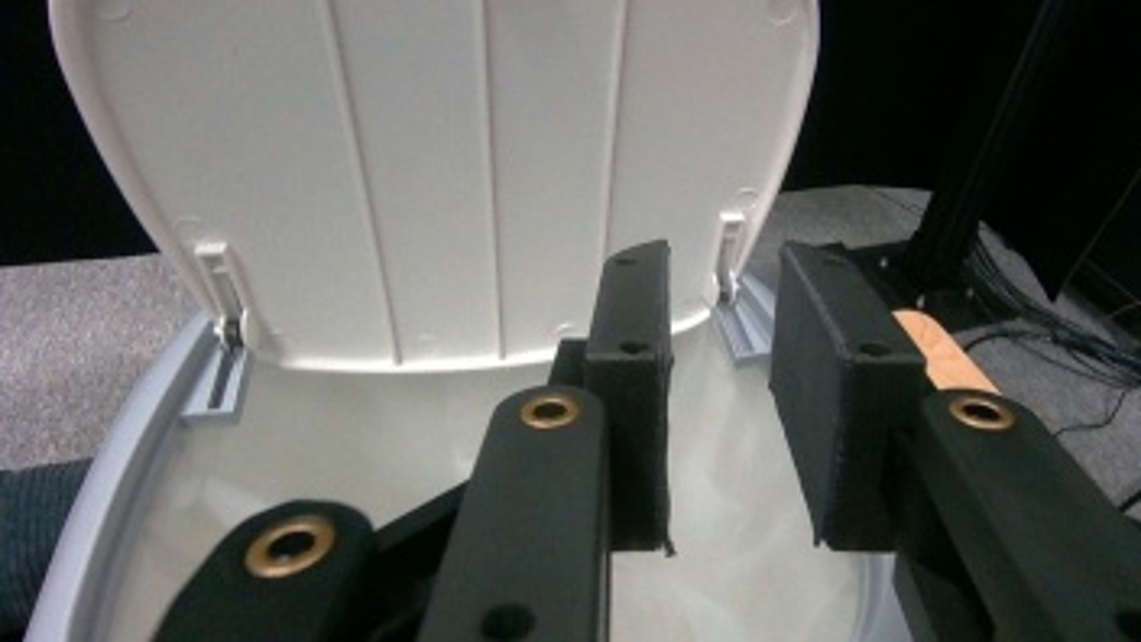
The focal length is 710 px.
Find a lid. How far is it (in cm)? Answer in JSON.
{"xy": [432, 85], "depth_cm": 16.8}
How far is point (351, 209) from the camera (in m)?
0.185
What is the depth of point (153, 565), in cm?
16.5
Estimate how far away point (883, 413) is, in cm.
7.7
